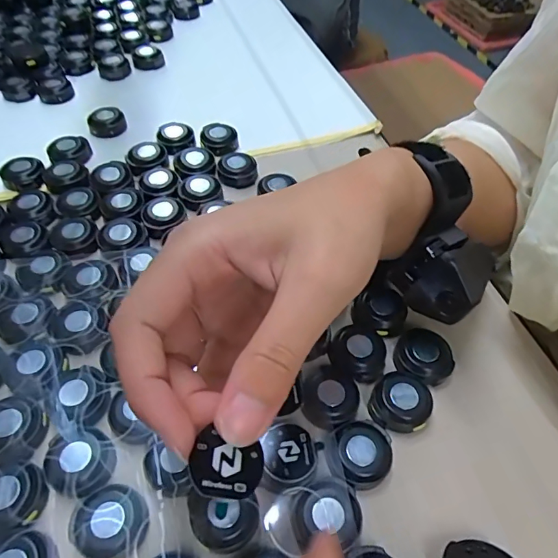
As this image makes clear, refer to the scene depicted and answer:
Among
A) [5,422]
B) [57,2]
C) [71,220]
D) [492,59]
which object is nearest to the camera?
[5,422]

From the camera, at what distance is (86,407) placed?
0.721 feet

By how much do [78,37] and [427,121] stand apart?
2.405ft

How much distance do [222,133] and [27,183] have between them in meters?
0.146

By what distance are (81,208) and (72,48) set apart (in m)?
0.236

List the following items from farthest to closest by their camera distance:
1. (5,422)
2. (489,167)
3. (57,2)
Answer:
(57,2) → (489,167) → (5,422)

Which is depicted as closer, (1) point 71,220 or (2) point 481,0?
(1) point 71,220

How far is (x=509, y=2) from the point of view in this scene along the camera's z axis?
2.003 metres

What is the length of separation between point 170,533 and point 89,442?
55 mm

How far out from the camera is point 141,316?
0.478 feet

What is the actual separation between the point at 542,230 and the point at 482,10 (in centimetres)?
227.7

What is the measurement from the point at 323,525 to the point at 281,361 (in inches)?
3.57

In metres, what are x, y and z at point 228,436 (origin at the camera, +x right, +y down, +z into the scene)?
(-0.016, 0.049, 0.140)

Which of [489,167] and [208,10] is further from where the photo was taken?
[208,10]

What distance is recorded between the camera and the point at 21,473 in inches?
7.86

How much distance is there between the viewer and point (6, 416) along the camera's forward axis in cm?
21.5

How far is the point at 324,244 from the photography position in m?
0.157

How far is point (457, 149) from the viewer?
268 millimetres

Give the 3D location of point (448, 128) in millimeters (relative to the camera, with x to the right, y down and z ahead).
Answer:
(106, -94, 282)

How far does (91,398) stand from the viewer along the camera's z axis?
0.727 feet

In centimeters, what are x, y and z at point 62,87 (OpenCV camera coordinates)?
(-18.9, -16.7, 39.5)

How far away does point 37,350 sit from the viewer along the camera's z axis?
0.777 ft

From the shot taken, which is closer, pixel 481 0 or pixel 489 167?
pixel 489 167
